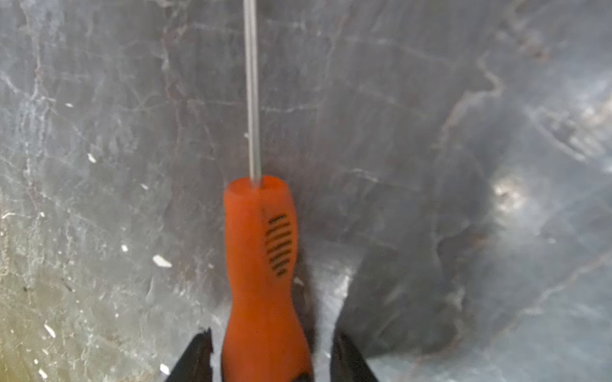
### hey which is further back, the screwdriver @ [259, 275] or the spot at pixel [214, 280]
the spot at pixel [214, 280]

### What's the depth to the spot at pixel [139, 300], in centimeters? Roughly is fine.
11 cm

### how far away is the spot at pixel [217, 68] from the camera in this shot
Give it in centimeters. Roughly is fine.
7 cm

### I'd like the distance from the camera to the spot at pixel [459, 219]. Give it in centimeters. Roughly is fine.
7 cm

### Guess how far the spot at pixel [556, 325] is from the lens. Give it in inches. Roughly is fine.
3 in

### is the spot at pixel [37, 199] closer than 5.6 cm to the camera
no

